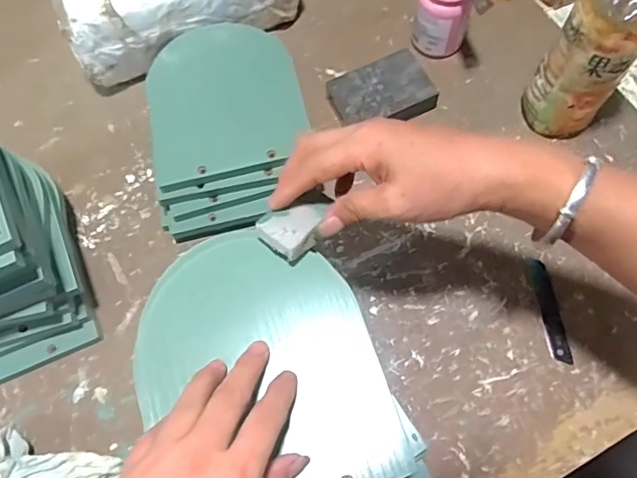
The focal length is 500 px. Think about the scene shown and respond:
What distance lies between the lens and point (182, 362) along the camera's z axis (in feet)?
1.03

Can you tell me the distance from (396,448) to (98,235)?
36.7cm

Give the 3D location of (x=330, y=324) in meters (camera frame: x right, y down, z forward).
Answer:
(0.008, 0.056, 0.325)

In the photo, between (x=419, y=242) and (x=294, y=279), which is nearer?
(x=294, y=279)

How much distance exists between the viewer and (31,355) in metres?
0.45

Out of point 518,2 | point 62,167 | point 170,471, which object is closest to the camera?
point 170,471

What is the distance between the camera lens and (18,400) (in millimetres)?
448

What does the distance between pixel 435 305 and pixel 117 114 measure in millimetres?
403

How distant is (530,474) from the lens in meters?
0.40

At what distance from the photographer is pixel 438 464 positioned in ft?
1.33

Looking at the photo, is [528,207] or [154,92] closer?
[528,207]

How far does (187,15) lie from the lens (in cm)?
52.3

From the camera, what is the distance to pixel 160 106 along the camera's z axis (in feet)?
1.59

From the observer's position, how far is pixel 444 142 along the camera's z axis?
296 millimetres

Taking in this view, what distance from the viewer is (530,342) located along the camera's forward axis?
0.44 metres

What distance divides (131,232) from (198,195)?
9.2 cm

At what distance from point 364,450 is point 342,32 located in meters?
0.49

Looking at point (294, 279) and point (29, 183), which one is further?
point (29, 183)

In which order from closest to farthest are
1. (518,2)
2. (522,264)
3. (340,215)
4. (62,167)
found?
(340,215) → (522,264) → (62,167) → (518,2)

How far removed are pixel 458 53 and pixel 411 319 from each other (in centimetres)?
32.2

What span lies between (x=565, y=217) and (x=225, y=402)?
215mm

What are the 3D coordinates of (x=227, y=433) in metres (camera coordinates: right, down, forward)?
(-0.047, 0.101, 0.254)

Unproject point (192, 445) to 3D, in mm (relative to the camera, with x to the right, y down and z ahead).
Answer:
(-62, 102, 241)
